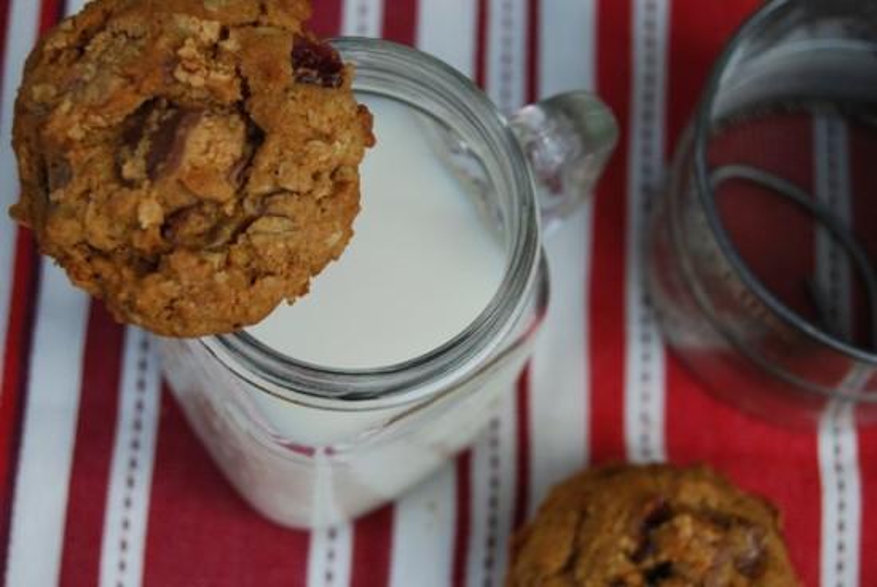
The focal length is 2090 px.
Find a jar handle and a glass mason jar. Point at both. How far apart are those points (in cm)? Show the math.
Jar handle: pixel (566, 149), depth ≈ 46.1 cm
Glass mason jar: pixel (429, 393), depth ≈ 43.7 cm
Gap in the image plane ≈ 6.1 cm
Depth gap = 46.1 − 43.7 = 2.4 cm
Distance = √(gap in the image plane² + depth gap²) = √(6.1² + 2.4²) = 6.6 cm
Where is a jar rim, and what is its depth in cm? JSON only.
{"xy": [491, 318], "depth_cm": 43.0}
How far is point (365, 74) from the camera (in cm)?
45.3
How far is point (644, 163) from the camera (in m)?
0.56
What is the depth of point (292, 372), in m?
0.42
